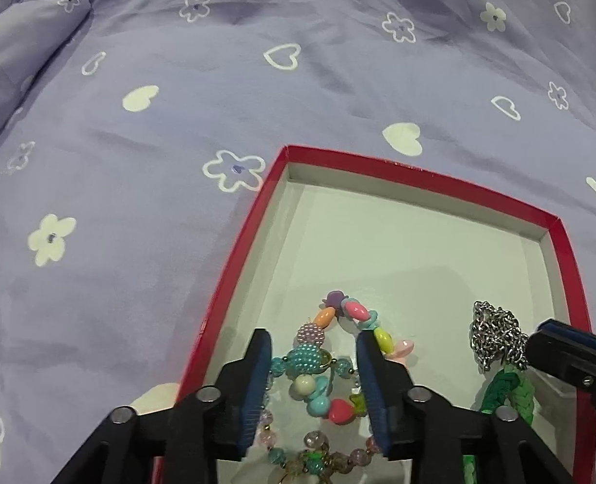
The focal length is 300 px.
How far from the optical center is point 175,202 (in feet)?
0.579

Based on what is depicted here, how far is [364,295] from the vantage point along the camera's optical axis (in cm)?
15.4

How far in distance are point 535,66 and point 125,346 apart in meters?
0.512

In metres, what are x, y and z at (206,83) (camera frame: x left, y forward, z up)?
(0.085, 0.241, 0.147)

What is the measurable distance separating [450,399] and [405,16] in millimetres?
368

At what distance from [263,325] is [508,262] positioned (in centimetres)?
16.5

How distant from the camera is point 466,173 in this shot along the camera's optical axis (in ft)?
0.708

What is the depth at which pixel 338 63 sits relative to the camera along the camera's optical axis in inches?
9.82

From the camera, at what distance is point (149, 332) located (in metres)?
0.134

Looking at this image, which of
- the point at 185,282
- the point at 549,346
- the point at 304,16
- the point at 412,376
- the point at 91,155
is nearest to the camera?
the point at 549,346

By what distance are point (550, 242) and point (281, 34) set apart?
313 millimetres

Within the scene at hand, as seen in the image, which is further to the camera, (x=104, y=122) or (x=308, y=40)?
(x=308, y=40)

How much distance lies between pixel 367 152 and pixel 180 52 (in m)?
0.229

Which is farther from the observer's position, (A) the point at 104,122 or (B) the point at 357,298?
(A) the point at 104,122

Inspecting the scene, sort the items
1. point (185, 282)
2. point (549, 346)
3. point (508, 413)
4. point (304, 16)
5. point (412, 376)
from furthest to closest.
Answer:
point (304, 16)
point (185, 282)
point (412, 376)
point (549, 346)
point (508, 413)

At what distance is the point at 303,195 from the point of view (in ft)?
0.636

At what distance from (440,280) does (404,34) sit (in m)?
0.277

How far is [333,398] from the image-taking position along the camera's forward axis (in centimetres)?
12.2

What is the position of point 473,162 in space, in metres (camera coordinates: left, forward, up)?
(-0.149, 0.220, 0.071)

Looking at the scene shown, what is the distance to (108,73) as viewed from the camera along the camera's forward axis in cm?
25.1

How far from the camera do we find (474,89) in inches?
9.81

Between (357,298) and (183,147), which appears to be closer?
(357,298)

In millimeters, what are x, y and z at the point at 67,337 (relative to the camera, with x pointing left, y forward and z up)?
(132, 126, -51)
